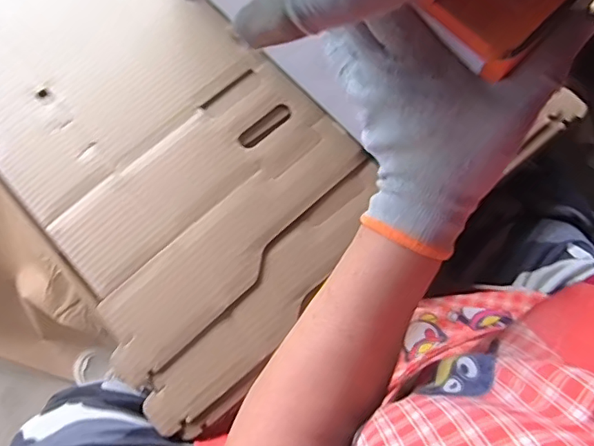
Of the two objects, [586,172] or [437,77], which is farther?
[586,172]

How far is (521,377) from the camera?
0.23 meters

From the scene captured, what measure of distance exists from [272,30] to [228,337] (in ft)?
1.03

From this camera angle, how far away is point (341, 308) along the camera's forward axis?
279 mm

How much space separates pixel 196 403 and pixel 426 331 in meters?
0.22

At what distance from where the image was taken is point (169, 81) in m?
0.53

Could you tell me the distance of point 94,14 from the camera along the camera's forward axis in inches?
21.82

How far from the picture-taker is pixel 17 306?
0.89m

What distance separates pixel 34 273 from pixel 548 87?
70.2 cm

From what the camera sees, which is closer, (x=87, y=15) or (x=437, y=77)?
(x=437, y=77)

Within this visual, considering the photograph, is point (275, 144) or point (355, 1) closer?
point (355, 1)

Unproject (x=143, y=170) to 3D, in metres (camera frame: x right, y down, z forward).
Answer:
(-0.148, -0.050, 0.509)

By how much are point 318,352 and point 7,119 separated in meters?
0.43

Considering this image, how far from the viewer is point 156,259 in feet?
1.57

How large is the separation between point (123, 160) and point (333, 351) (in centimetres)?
32.8

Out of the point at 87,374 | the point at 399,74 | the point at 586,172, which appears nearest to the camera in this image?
the point at 399,74

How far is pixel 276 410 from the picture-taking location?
0.906 feet

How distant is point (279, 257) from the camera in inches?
19.18

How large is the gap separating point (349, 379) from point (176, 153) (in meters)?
0.32

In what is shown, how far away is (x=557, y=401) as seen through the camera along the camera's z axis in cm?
21.3

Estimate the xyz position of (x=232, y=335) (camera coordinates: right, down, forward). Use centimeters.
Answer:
(-5.8, 10.0, 47.1)

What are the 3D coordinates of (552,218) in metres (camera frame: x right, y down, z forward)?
(0.279, -0.005, 0.578)

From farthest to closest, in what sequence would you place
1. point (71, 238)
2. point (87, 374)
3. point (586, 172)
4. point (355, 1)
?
point (586, 172)
point (87, 374)
point (71, 238)
point (355, 1)
